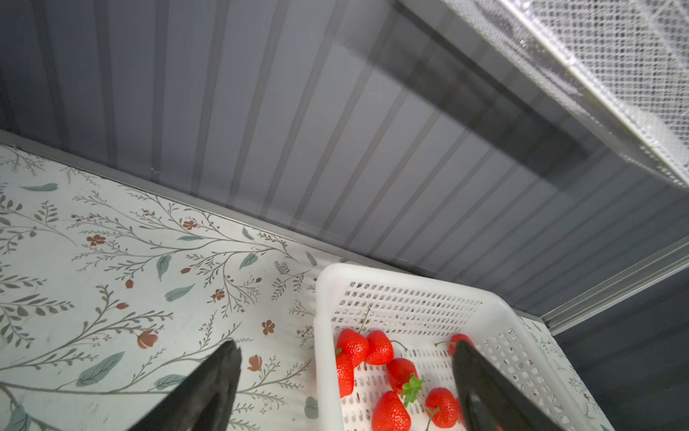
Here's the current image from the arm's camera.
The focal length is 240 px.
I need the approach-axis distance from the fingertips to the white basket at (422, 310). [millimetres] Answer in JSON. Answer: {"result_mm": 192}
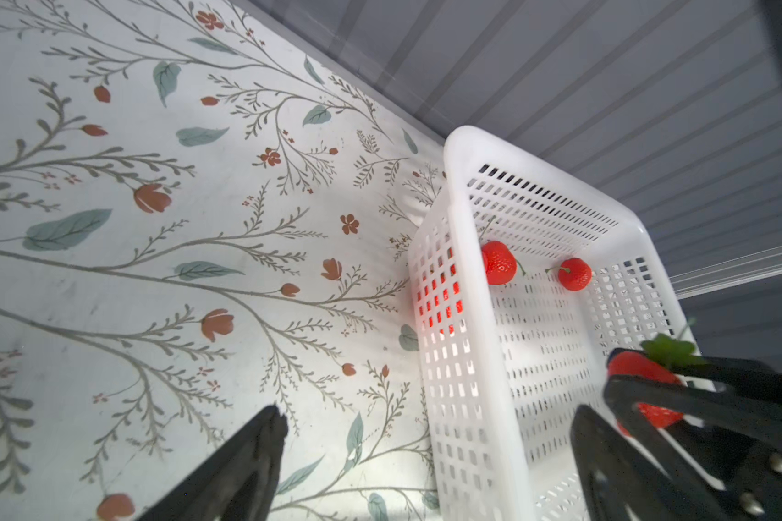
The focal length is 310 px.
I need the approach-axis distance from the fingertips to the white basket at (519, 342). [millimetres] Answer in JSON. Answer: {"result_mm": 178}
